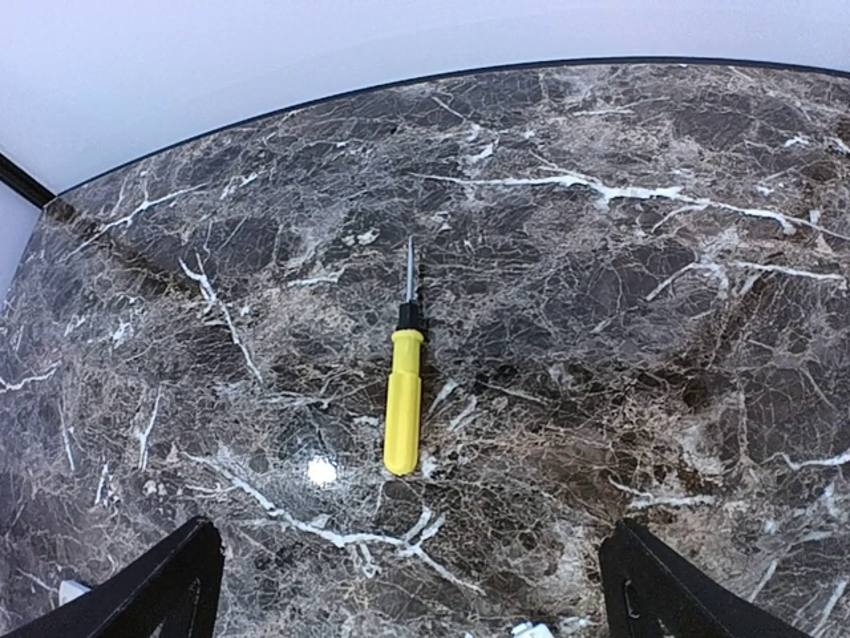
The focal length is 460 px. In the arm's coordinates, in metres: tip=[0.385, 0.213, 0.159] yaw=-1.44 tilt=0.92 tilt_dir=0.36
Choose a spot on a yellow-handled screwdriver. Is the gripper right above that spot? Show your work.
Yellow-handled screwdriver: at (405, 384)
Going straight down, the gripper lands at: (496, 530)
Error right in the image ≈ -0.044 m
Error up in the image ≈ 0.081 m
Image right, in the arm's axes = (cos(yaw), sin(yaw)) = (cos(-1.44), sin(-1.44)) = (0.130, -0.991)
Image up, in the arm's axes = (-sin(yaw), cos(yaw)) = (0.991, 0.130)
Move = error right × image right + error up × image up = -0.044 × (0.130, -0.991) + 0.081 × (0.991, 0.130) = (0.075, 0.054) m
Goal = tip + move = (0.385, 0.213) + (0.075, 0.054) = (0.460, 0.267) m
Distance to move = √(0.075² + 0.054²) = 0.092 m
Lined up (within 0.02 m)? 0.092 ≥ 0.02, so no
